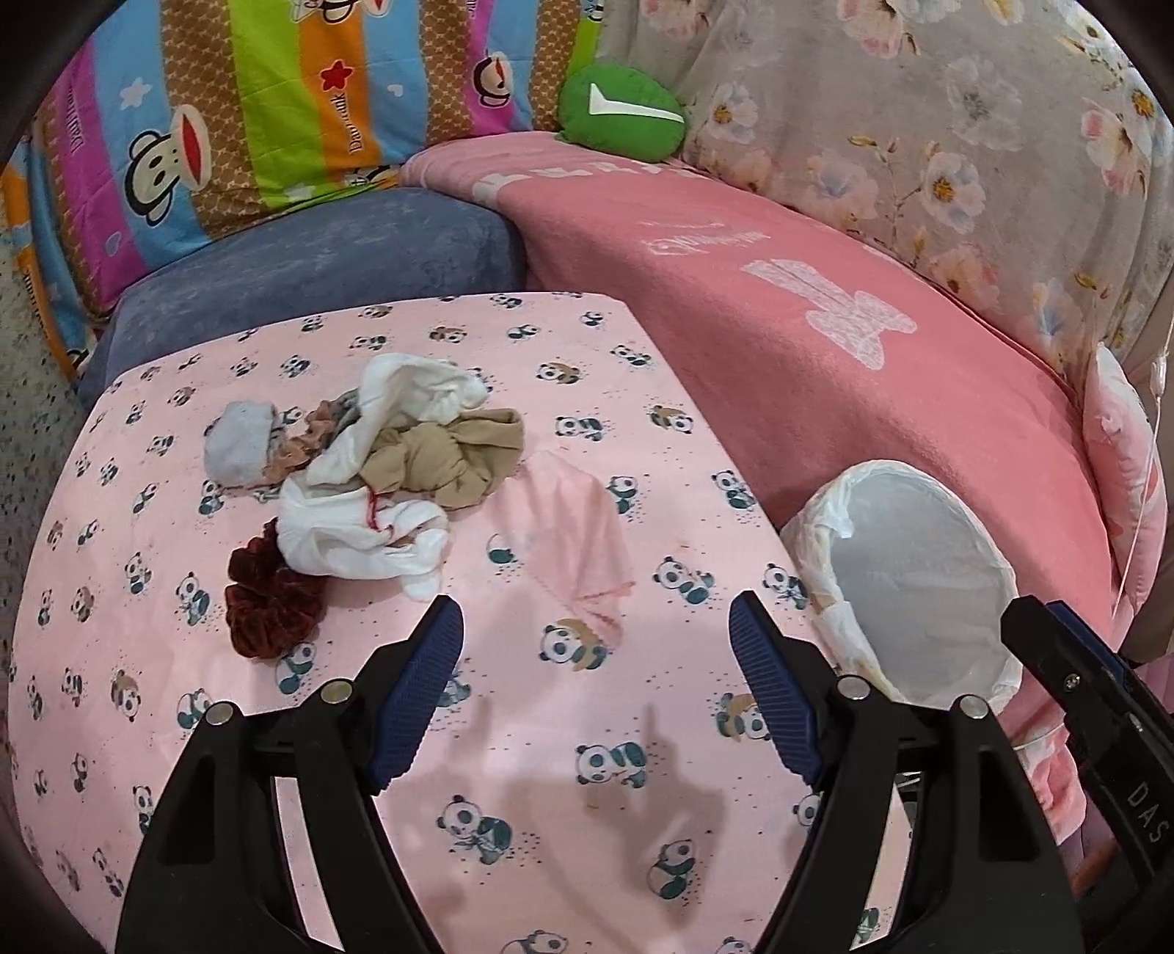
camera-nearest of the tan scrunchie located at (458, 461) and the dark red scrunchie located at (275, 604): dark red scrunchie
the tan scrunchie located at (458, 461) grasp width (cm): 5.1
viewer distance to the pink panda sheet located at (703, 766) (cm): 18.9
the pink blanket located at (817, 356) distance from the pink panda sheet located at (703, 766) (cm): 38.6
